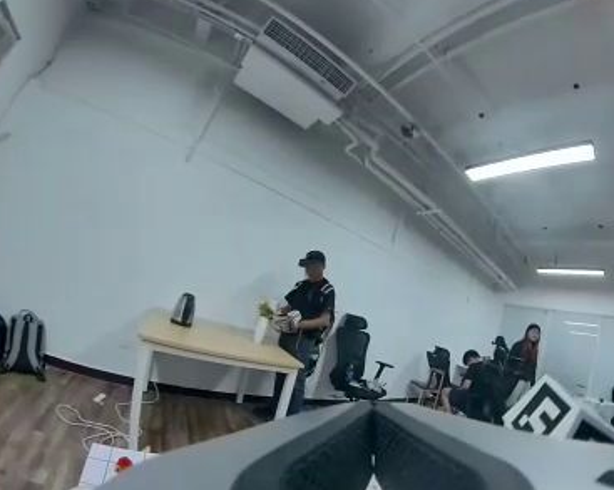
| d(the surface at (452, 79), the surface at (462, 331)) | 14 ft |
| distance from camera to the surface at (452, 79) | 7 ft |
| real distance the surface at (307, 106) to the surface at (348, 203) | 4 ft |
